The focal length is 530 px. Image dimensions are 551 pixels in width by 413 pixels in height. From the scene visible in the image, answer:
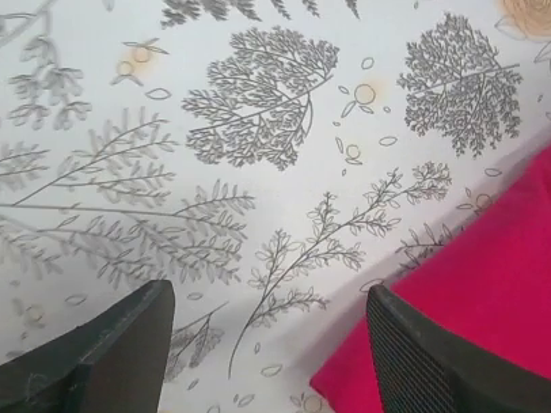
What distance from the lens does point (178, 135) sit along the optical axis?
0.721 feet

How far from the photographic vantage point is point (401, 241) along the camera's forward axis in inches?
9.15

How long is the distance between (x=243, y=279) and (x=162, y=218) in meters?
0.042

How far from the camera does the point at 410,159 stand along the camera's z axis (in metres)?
0.235

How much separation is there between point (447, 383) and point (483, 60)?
20.0 cm

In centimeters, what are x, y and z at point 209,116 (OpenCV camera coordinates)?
(-2.7, -3.7, 22.2)

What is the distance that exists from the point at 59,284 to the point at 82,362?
134mm

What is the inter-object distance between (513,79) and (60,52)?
19.8 cm

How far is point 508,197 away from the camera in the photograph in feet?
0.748

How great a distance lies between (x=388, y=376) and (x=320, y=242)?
0.111 m

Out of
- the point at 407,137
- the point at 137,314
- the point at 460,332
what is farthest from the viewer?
the point at 407,137

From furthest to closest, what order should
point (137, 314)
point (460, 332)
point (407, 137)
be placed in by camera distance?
point (407, 137)
point (460, 332)
point (137, 314)

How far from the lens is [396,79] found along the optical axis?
236 mm

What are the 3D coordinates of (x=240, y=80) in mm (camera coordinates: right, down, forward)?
(-15, -52, 225)

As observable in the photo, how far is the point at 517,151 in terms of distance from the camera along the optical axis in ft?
0.800

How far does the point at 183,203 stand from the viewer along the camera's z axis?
218 mm

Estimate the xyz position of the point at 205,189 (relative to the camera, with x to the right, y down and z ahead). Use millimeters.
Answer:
(-29, -7, 220)

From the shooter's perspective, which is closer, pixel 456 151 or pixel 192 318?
pixel 192 318

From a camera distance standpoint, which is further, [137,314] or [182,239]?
[182,239]

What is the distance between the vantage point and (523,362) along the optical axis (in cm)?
22.0

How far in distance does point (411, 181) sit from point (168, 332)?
134 mm

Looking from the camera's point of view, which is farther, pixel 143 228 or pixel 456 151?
pixel 456 151

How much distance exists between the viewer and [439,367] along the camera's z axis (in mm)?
85
